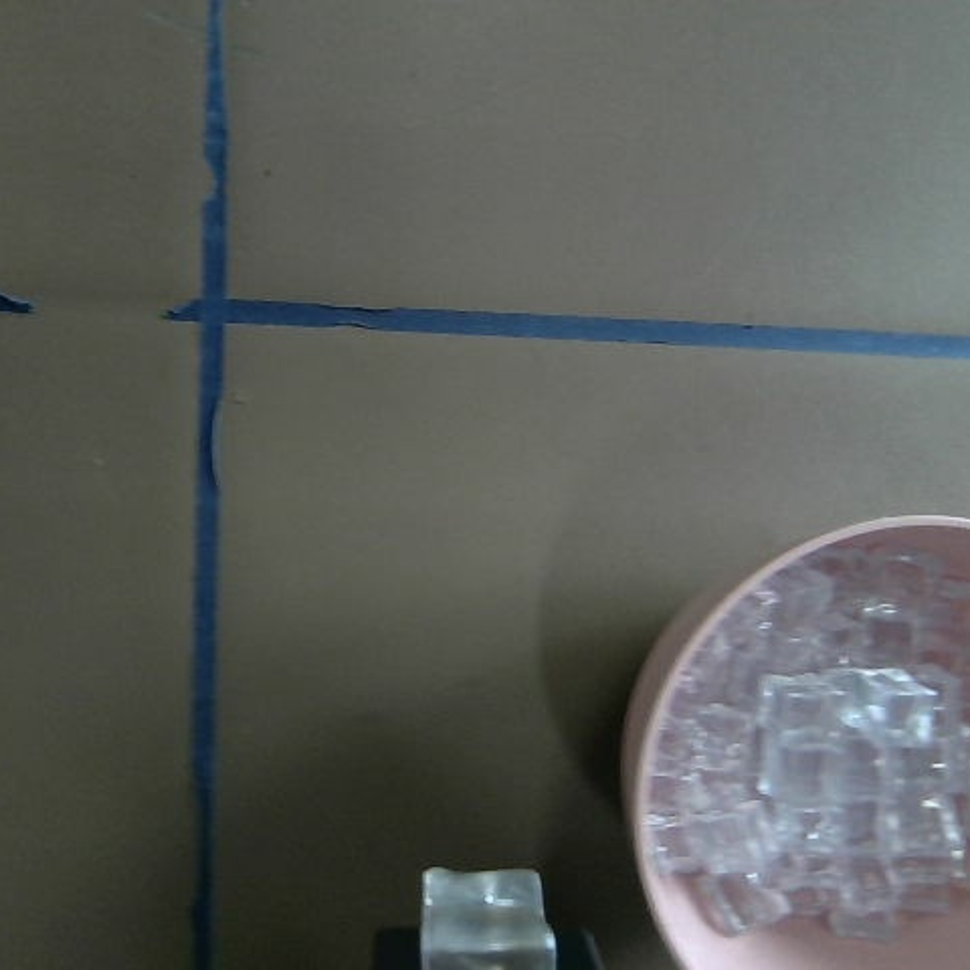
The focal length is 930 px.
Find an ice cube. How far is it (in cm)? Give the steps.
Pixel: (486, 922)
Endpoints: (421, 918), (546, 918)
Apparent size = 546 − 421 = 125 px
Real size ≈ 2.1 cm
Distance = focal length × real size ÷ apparent size = 930 × 2.1 ÷ 125 = 15.6 cm
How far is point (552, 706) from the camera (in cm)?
41.2
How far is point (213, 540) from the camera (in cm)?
39.7
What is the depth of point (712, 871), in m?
0.369
